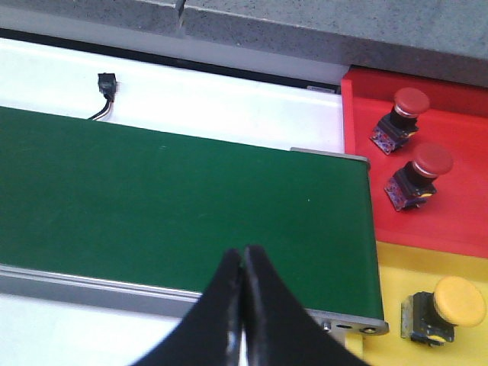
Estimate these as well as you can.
- Once the picture is rotated 180 degrees, which would have the larger top-origin y pixel value, the yellow button at x=460, y=303 or the red button at x=410, y=99?
- The red button.
- If the red button at x=410, y=99 and the yellow button at x=460, y=303 were towed in a line straight toward the camera, would the red button at x=410, y=99 be in front?
- No.
- If the picture loses rows of pixels from its top, does the yellow button at x=460, y=303 outlast the red button at x=410, y=99?
- Yes.
- From the camera's view, if the gripper moved a little rightward, would the space between it and the red button at x=410, y=99 get larger or smaller?
- Smaller.
- If the yellow button at x=460, y=303 were moved to exactly where the red button at x=410, y=99 is, would it look bigger in the photo?
- No.
